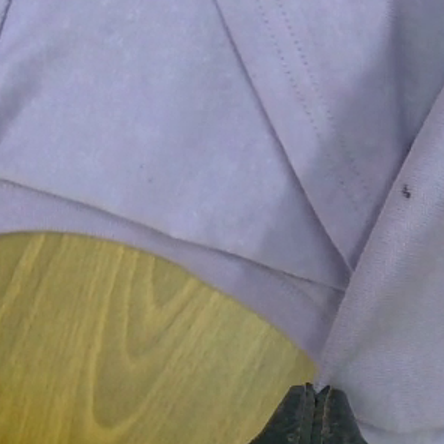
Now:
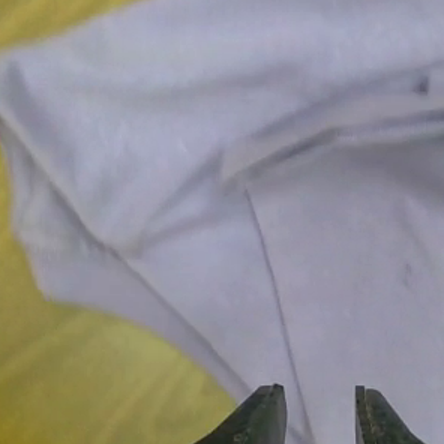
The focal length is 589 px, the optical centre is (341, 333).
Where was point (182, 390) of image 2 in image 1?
[138, 309]
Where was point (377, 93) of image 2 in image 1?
out of view
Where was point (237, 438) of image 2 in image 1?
on the gripper
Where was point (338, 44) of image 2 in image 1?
out of view
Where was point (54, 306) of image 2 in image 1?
out of view
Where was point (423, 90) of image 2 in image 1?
out of view
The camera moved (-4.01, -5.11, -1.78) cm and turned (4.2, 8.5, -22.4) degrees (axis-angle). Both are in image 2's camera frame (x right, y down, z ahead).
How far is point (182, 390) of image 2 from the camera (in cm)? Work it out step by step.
Same point in image 1: (138, 309)
Lens distortion: small
Without the rotation = (138, 309) rotated by (-4.2, -8.5, 22.4) degrees = (56, 254)
Shift in y = 254 - 390 = -136 px
Pixels from centre = 254 - 333 = -79 px
Depth = (focal length · move down - pixels from centre · move ahead) / shift = (589 · (-5.11) - (-79) · (-1.78)) / (-136) = (-3009.79 - 140.62) / (-136) = -3150.41 / (-136) = 23.2 cm
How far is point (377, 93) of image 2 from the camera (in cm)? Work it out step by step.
Same point in image 1: out of view, so can't triangulate
Estimated depth ≈ 20.7 cm
